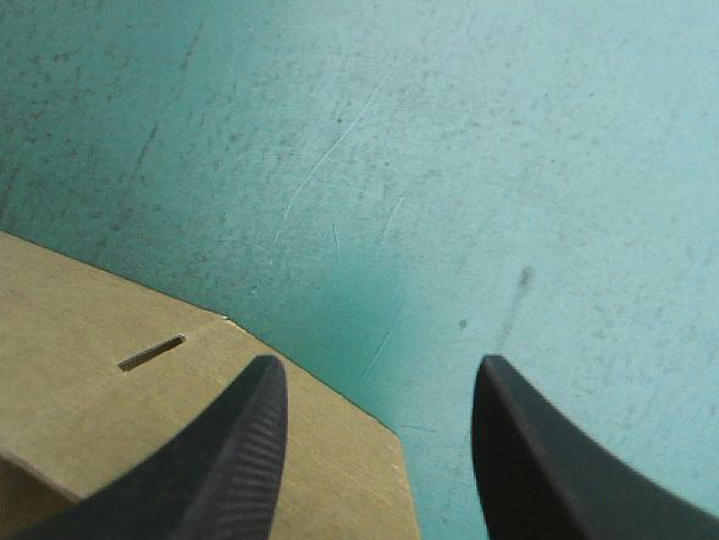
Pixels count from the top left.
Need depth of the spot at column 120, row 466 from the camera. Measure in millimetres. 129
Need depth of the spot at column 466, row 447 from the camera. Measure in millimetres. 296
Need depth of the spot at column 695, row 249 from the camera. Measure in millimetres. 295
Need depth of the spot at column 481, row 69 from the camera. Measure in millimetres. 291
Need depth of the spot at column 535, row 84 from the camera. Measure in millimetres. 292
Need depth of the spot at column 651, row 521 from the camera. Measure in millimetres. 68
